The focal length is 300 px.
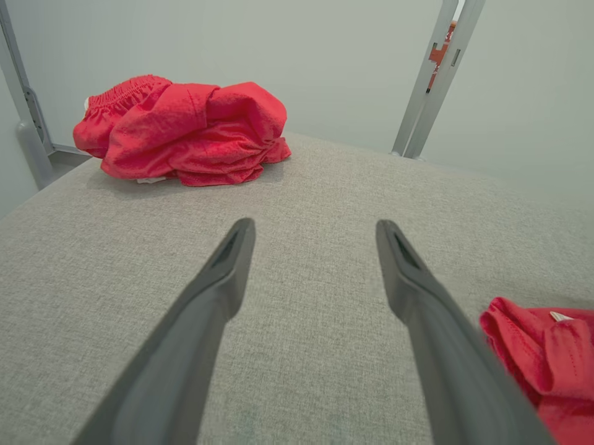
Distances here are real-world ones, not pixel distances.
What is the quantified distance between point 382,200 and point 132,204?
0.254m

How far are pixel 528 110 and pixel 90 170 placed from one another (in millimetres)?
869

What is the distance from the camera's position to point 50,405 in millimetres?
162

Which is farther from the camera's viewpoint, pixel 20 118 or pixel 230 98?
pixel 20 118

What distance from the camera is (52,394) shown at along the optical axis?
166mm

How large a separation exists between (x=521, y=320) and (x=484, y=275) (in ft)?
0.226

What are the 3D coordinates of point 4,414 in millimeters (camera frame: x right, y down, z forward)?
(-155, 102, 157)

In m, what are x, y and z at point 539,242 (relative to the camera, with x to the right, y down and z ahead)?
(0.260, 0.022, 0.311)

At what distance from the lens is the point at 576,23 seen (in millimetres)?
556

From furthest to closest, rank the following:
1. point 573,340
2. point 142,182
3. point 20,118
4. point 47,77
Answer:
point 47,77
point 20,118
point 142,182
point 573,340

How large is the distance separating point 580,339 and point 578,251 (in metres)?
0.197

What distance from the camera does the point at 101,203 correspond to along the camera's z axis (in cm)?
28.4

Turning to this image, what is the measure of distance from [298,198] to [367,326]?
15.0cm

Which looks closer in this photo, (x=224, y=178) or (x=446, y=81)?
(x=224, y=178)

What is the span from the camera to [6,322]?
0.191 m

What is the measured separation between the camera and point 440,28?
0.606 metres

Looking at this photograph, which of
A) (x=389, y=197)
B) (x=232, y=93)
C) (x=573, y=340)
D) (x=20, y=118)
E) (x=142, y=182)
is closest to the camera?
(x=573, y=340)

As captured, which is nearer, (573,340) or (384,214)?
(573,340)

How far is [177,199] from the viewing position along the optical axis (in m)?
0.295

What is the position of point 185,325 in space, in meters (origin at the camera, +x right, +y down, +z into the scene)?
(-0.025, 0.023, 0.068)

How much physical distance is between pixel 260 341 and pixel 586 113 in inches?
35.55

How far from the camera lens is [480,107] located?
26.99 inches

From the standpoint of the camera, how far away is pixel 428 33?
614 millimetres
